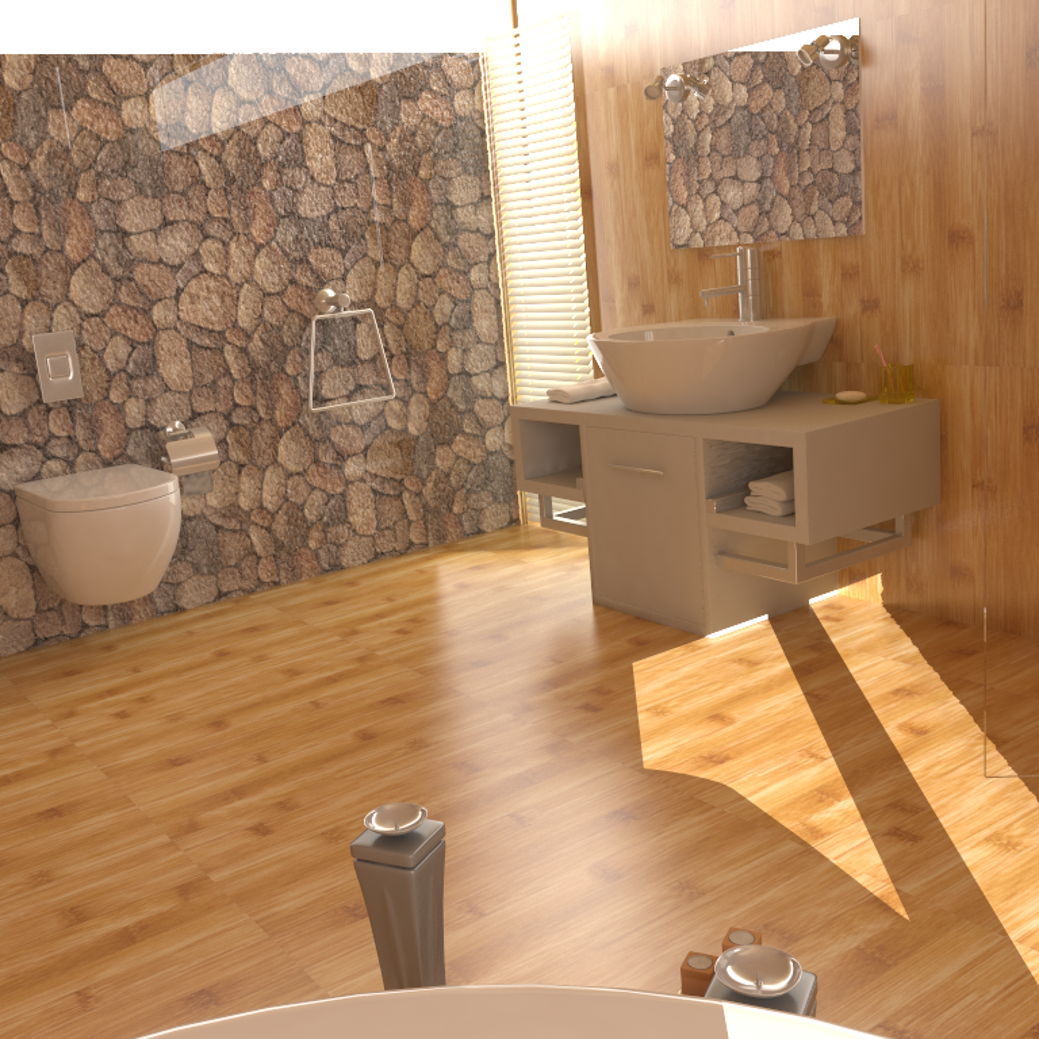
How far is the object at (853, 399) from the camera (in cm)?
309.7
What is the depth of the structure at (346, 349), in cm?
397.5
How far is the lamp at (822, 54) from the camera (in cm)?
300.0
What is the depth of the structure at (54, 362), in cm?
354.1
